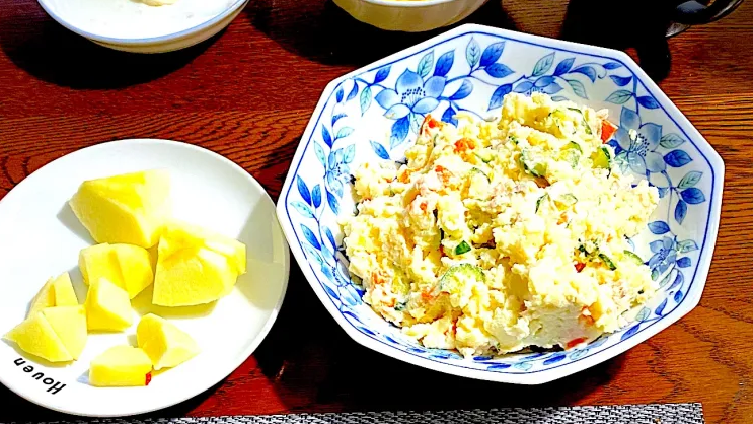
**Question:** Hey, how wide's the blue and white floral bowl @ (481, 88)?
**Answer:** 0.208 m.

